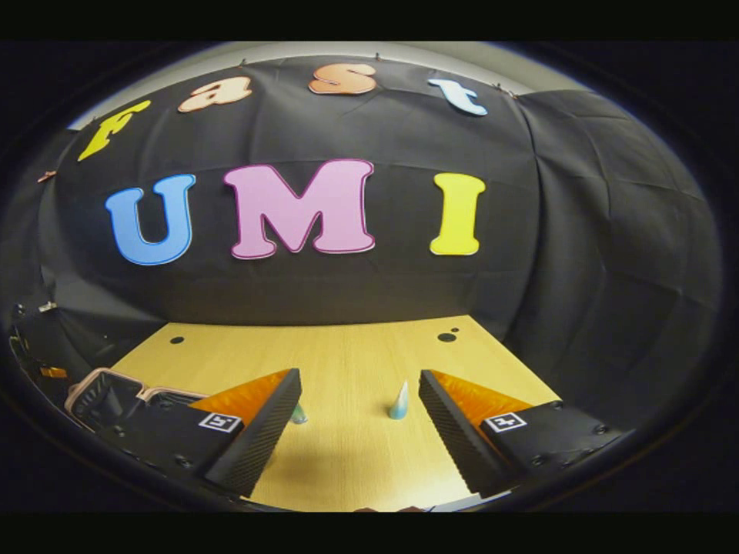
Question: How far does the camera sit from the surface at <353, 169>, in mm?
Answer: about 527 mm

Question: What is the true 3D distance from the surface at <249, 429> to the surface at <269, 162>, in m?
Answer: about 0.612 m

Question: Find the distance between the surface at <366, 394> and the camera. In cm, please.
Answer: about 44.1 cm

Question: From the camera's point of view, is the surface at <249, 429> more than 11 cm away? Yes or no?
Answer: no

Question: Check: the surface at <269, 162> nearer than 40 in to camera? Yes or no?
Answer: yes

